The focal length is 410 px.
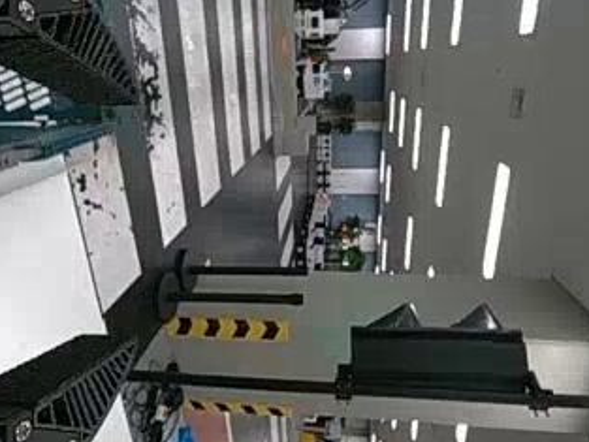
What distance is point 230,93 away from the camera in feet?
13.170

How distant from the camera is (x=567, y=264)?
2832 mm

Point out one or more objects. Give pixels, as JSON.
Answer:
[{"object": "blue-looking crate", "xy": [17, 138]}]

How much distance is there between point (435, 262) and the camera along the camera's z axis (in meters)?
6.620

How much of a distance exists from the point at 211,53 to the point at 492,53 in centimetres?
293.8

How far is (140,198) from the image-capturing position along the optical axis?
89.53 inches

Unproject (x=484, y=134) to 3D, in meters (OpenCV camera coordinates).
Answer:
(2.096, -0.958, 4.509)

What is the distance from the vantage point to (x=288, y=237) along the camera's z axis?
27.542 ft

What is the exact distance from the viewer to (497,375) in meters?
1.666

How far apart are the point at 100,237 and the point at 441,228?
5.459 m

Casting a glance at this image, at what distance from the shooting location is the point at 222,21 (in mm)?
3733

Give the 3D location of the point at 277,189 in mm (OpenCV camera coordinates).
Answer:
(-292, -548, 6993)

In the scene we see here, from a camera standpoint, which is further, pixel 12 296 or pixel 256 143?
pixel 256 143

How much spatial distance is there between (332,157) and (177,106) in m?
11.950

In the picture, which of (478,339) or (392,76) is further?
(392,76)

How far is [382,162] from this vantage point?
1423.8 centimetres

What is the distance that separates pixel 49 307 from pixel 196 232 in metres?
2.660

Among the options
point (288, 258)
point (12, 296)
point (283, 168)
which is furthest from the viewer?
point (288, 258)
